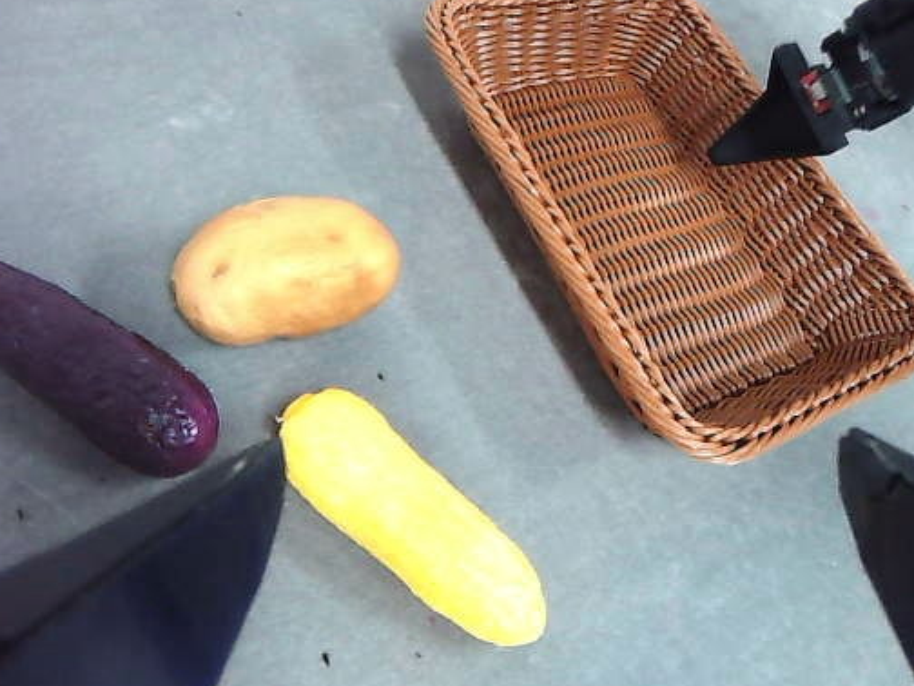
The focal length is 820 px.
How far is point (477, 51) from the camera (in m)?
0.485
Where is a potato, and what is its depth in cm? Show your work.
Position in the image: (287, 271)
Edge pixels: (275, 196), (296, 336)
Span in pixels = √((296 − 275)² + (336 − 196)²) = 142 px
Real span ≈ 6.2 cm
Distance from the camera = focal length × real span ÷ span in pixels = 820 × 6.2 ÷ 142 = 35.8 cm
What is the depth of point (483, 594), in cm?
31.7
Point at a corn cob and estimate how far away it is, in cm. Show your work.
Position in the image: (410, 514)
Edge pixels: (289, 404), (535, 641)
Span in pixels = √((535 − 289)² + (641 − 404)²) = 342 px
Real span ≈ 13.7 cm
Distance from the camera = focal length × real span ÷ span in pixels = 820 × 13.7 ÷ 342 = 32.8 cm
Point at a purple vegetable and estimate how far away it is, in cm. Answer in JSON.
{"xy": [91, 371], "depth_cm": 30.9}
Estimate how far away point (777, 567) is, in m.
0.411
